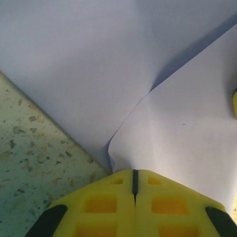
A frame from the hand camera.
The lateral shift required before the jaws line up with the paper at (x=93, y=40) is 17 millimetres left.
In the pointing direction, the distance still to close between the jaws and the paper at (x=93, y=40) is 18 millimetres.
